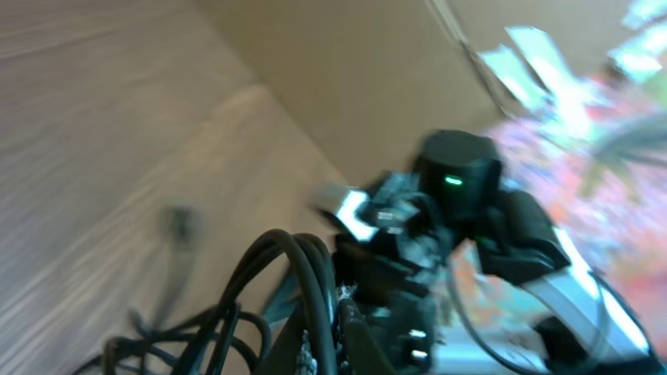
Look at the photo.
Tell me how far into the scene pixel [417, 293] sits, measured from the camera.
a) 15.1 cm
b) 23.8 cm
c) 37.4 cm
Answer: b) 23.8 cm
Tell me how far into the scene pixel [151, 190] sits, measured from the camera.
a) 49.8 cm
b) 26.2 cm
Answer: a) 49.8 cm
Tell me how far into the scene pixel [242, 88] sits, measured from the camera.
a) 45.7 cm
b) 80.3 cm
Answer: b) 80.3 cm
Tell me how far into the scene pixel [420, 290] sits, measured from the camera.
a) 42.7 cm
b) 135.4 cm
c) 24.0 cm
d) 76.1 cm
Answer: c) 24.0 cm
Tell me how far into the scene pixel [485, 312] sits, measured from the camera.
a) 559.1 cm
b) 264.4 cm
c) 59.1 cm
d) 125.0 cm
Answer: d) 125.0 cm
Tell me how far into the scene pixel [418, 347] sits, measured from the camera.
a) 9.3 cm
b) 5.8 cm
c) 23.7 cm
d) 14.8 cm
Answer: c) 23.7 cm
